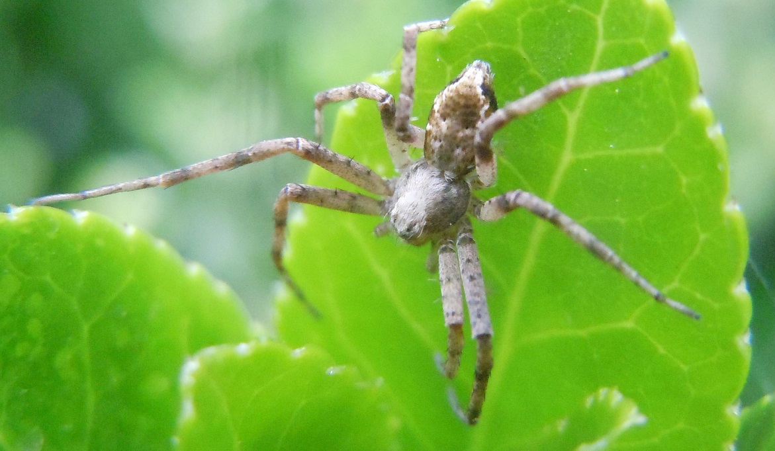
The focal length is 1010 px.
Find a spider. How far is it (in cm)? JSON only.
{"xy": [426, 186], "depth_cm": 3.4}
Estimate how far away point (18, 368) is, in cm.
2.5
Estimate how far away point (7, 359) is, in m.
0.025
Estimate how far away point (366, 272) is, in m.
0.028
